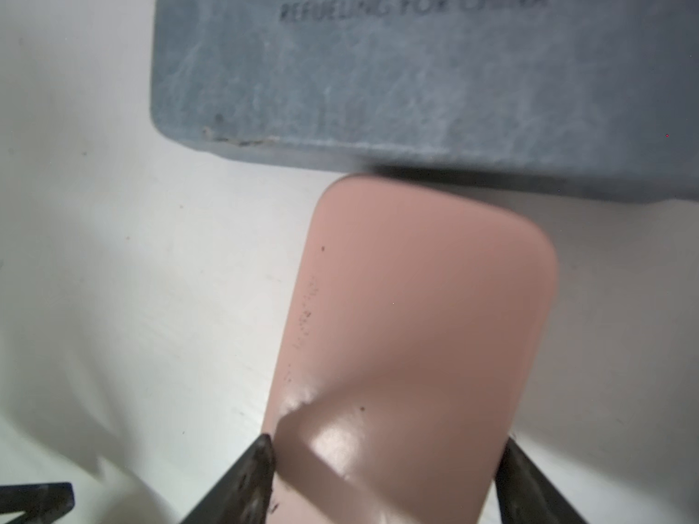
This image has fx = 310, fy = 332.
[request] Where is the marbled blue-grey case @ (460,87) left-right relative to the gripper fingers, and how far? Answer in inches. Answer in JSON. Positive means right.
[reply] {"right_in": 0.7}
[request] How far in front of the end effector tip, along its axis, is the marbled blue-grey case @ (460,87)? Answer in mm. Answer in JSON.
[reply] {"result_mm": 19}
